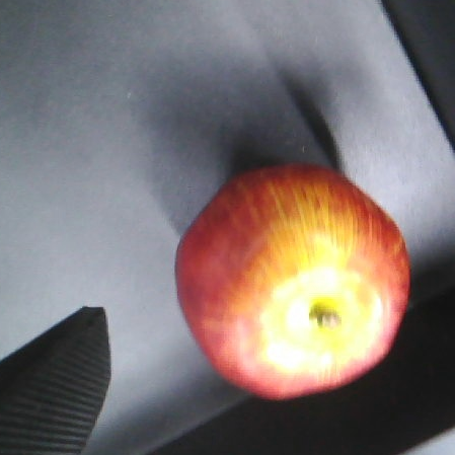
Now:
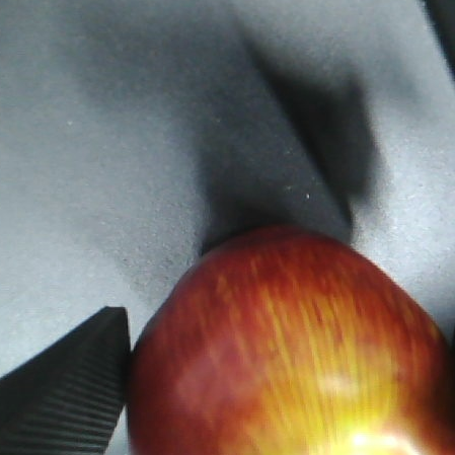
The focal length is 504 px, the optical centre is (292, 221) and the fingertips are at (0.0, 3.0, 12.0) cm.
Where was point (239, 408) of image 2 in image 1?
[253, 248]
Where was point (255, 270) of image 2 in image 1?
[262, 175]
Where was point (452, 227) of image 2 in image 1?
[415, 172]
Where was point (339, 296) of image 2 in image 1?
[319, 183]
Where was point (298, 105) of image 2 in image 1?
[302, 93]
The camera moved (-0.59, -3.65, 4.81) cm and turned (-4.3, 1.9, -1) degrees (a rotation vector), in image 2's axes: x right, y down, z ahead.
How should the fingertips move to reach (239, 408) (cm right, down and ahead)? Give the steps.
In image 1: (253, 248)
Lens distortion: small
Corrected for the turn = (253, 248) rotated by (4.3, -1.9, 1) degrees = (236, 209)
Parallax in y = 209 - 408 = -199 px
Pixels from centre = 209 - 221 = -12 px
Depth = (focal length × move down - pixels from centre × move ahead) / parallax = (504 × (-3.65) - (-12) × 4.81) / (-199) = (-1839.6 - (-57.72)) / (-199) = -1781.88 / (-199) = 9.0 cm
Right of the camera = (x - centre x) × depth / focal length = (239 - 292) × 9.0 / 504 = -0.9 cm
Down from the camera = (y - centre y) × depth / focal length = (408 - 221) × 9.0 / 504 = 3.3 cm
Offset = (right, down, depth) - fingertips = (-0.9, 3.3, 9.0) - (0.0, 3.0, 12.0) = (-0.9, 0.3, -3.0) cm
Is that point where the fingertips would close? maybe
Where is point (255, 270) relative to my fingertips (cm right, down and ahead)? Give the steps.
In image 1: (262, 175)
Lens distortion: small
Corrected for the turn = (262, 175) rotated by (4.3, -1.9, 1) degrees = (246, 136)
Parallax in y = 136 - 270 = -134 px
Pixels from centre = 136 - 221 = -85 px
Depth = (focal length × move down - pixels from centre × move ahead) / parallax = (504 × (-3.65) - (-85) × 4.81) / (-134) = (-1839.6 - (-408.85)) / (-134) = -1430.75 / (-134) = 10.7 cm
Right of the camera = (x - centre x) × depth / focal length = (255 - 292) × 10.7 / 504 = -0.8 cm
Down from the camera = (y - centre y) × depth / focal length = (270 - 221) × 10.7 / 504 = 1.0 cm
Offset = (right, down, depth) - fingertips = (-0.8, 1.0, 10.7) - (0.0, 3.0, 12.0) = (-0.8, -2.0, -1.3) cm
Is that point where the fingertips would close? no
